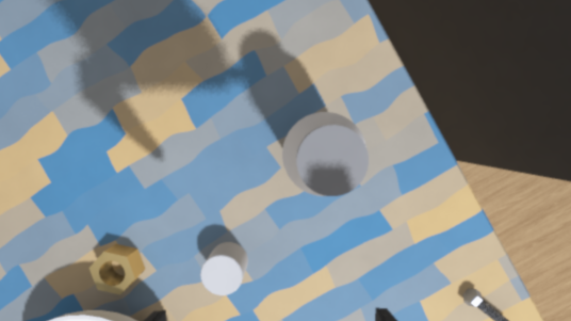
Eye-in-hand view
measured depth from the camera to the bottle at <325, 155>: 12.7 centimeters
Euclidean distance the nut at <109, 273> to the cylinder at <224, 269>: 10.3 centimeters
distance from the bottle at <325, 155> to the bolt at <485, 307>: 21.8 centimeters
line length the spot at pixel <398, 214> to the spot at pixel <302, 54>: 14.8 centimeters
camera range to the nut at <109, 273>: 25.0 centimeters
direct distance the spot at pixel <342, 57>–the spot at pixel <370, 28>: 2.9 centimeters
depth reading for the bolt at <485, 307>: 24.0 centimeters
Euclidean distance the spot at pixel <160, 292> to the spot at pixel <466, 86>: 77.8 centimeters
